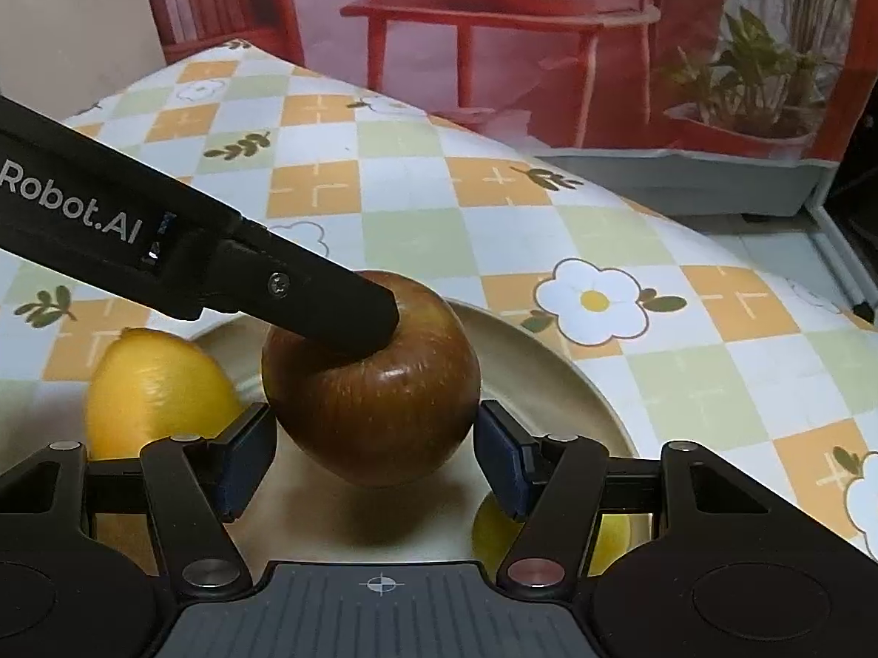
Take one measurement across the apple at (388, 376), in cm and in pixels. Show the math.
Real span: about 5.0 cm
Opposite edges: (292, 438), (463, 329)
Apparent span = sqrt((463 - 292)^2 + (438 - 329)^2) = 203 px
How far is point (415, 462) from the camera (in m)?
0.127
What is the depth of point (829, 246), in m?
0.871
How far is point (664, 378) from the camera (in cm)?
21.2
